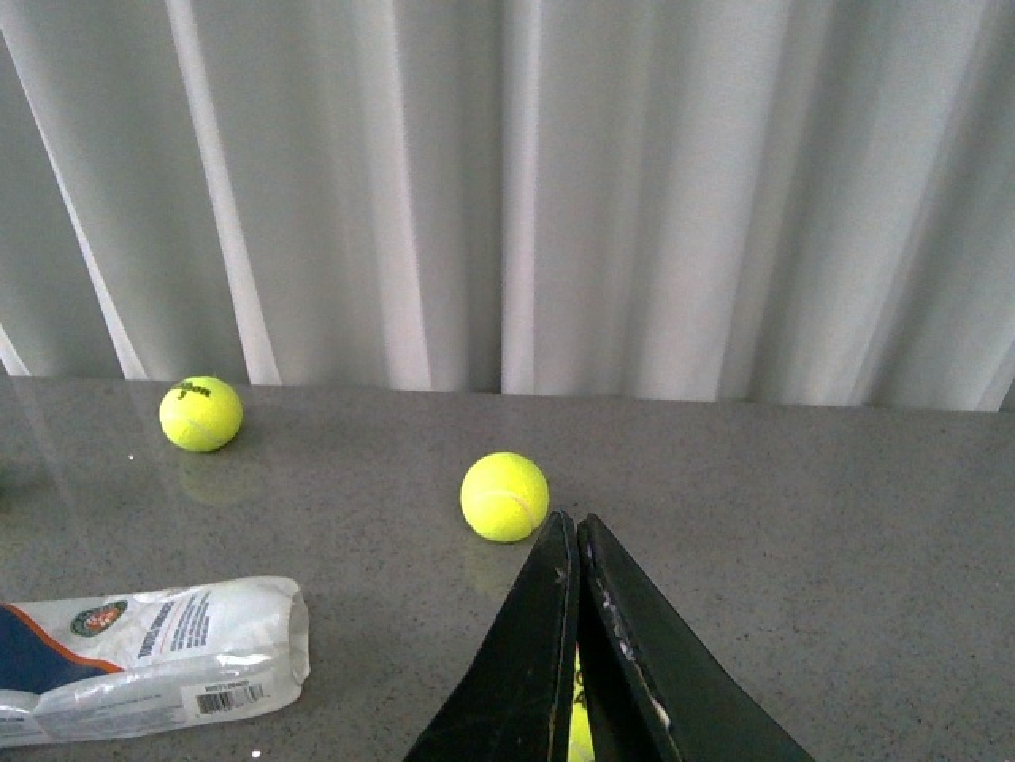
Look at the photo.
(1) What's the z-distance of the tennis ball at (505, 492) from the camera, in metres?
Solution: I'd say 0.462 metres.
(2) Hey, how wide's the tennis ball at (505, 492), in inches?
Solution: I'd say 2.6 inches.
